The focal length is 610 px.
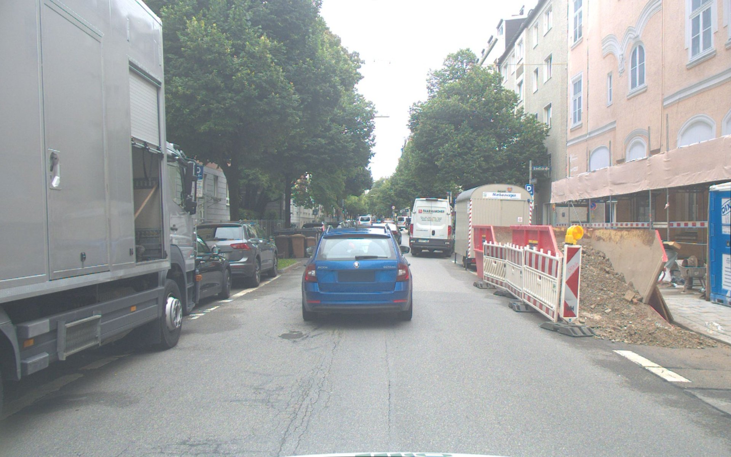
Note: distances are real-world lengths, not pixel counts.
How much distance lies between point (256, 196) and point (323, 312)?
43.9 m

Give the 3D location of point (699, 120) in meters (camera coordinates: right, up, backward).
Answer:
(8.81, 2.66, -16.50)

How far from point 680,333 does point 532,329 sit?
78.3 inches

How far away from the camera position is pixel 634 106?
20.7m

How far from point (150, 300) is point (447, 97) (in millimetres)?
31630

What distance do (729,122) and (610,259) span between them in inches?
226

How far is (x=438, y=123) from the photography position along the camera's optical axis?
113ft

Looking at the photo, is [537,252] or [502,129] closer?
[537,252]

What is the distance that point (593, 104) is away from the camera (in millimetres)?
24736

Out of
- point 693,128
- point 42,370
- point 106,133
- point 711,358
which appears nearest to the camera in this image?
point 42,370

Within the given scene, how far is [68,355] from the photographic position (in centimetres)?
466

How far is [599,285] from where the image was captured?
35.4ft

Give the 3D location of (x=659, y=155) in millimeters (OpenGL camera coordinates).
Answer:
(8114, 1872, -17305)

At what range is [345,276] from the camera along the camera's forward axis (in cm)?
877

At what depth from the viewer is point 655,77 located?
19217mm

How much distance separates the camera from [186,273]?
8.48 metres

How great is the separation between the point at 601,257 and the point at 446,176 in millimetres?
21719

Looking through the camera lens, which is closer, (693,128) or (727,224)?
(727,224)

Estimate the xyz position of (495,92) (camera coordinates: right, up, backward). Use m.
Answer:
(7.14, 7.27, -35.41)

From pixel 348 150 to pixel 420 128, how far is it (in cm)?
600

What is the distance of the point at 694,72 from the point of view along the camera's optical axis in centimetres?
1684

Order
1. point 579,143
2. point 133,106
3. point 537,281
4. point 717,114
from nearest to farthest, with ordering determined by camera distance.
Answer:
point 133,106
point 537,281
point 717,114
point 579,143

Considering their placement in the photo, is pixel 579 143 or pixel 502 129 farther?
pixel 502 129
